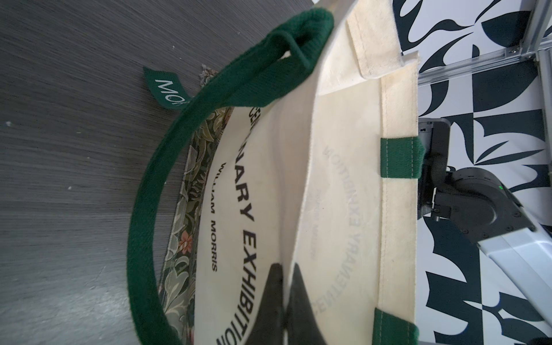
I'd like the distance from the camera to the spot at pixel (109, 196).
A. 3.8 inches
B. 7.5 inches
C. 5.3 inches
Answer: B. 7.5 inches
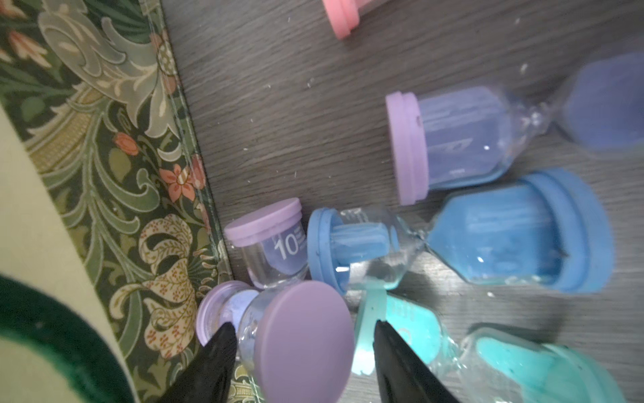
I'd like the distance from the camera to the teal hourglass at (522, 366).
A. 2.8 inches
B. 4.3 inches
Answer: B. 4.3 inches
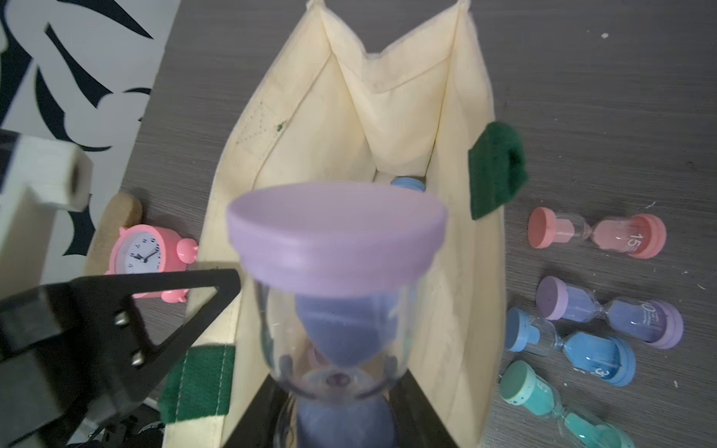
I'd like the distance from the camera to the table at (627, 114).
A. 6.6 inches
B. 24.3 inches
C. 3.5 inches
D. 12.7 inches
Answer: D. 12.7 inches
